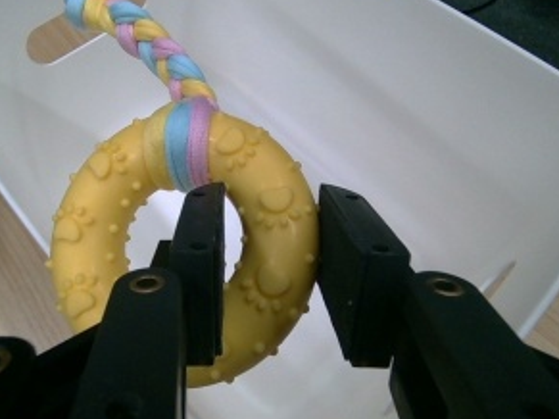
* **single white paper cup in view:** No
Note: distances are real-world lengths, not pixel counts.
* **dist the point at [143, 250] to the point at [319, 50]:** 17.0 cm
* **sensor-to-white bin near [504, 98] distance:** 18.9 cm
